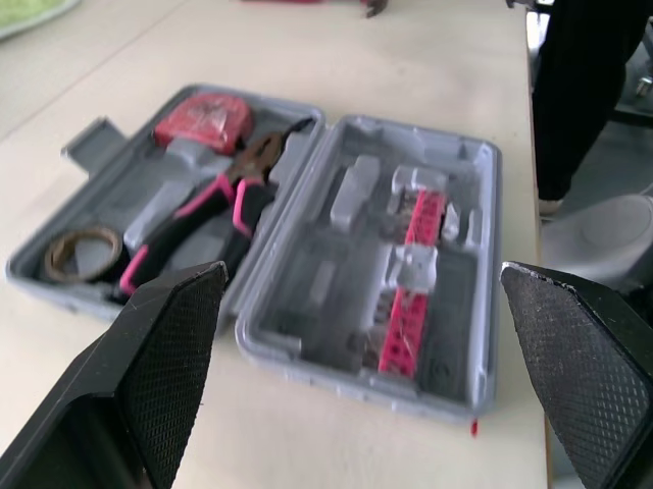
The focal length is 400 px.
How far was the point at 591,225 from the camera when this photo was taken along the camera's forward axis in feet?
1.248

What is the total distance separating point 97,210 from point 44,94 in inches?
6.91

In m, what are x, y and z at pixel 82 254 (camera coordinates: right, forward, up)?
(-0.139, 0.226, -0.006)

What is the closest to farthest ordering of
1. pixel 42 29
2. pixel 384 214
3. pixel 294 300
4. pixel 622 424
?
pixel 622 424
pixel 294 300
pixel 384 214
pixel 42 29

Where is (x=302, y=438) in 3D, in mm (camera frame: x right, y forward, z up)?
(-11, 179, -87)

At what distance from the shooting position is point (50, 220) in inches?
8.83

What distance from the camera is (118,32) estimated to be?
419 mm

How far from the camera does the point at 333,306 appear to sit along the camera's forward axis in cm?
21.5

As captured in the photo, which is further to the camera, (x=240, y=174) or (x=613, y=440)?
(x=240, y=174)

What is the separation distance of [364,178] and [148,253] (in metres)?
0.136

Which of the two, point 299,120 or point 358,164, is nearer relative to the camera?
point 358,164

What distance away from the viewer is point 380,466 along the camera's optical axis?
6.84 inches

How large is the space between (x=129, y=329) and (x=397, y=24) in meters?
0.477

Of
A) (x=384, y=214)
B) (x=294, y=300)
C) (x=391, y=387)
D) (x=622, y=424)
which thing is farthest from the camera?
(x=384, y=214)

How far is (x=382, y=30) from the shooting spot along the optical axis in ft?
1.447

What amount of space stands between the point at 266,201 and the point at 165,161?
0.088 m

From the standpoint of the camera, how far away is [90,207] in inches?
9.59

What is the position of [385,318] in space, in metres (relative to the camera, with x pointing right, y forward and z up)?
(0.029, 0.203, -0.037)

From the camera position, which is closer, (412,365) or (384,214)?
(412,365)

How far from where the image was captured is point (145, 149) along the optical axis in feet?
0.922

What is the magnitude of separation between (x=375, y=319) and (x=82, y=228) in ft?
0.582

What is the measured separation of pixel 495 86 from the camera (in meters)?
0.382

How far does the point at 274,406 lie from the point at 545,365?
13.5 centimetres
